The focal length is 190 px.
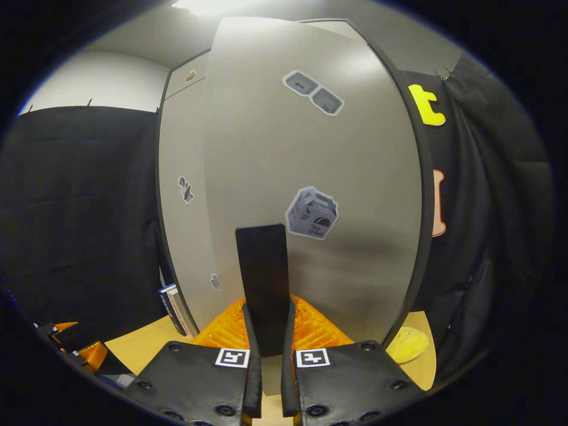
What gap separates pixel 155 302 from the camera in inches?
27.78

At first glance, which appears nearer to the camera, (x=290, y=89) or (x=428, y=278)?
(x=290, y=89)

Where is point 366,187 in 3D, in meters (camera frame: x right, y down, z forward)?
(0.065, -0.022, 0.138)

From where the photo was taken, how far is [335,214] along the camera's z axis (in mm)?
143

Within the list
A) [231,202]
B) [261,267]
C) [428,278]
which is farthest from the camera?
[428,278]

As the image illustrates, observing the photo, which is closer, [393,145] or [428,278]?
[393,145]

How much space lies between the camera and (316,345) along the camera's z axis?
7.5 centimetres

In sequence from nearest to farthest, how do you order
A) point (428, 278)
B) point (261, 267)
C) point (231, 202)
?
point (261, 267)
point (231, 202)
point (428, 278)

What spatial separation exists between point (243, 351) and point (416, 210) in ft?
0.538

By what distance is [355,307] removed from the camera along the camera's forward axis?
0.474 ft

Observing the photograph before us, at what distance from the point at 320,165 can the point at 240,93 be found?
11.6 cm

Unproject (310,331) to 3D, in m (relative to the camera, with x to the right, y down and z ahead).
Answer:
(0.017, 0.076, 0.089)

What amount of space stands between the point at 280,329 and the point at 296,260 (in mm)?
64

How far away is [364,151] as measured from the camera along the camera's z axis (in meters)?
0.137

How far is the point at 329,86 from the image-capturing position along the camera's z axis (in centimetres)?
13.7

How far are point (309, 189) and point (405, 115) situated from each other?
5.00 inches

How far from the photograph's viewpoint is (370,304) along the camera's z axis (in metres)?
0.142

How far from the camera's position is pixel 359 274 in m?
0.143

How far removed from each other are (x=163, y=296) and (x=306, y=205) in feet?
1.818

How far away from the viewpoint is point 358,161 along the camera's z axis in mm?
138

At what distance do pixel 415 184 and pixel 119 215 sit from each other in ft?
3.126

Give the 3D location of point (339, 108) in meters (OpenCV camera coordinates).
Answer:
(0.049, -0.102, 0.137)
